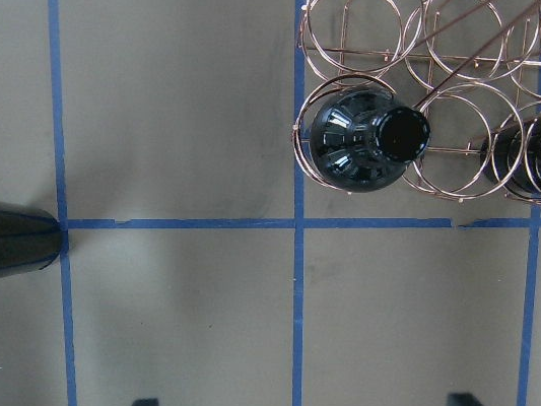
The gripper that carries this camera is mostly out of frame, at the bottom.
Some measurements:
wrist cam up-down from the gripper axis to the bottle seen at (367, 136): up by 3.8 inches
required lateral move for the bottle seen at (367, 136): right
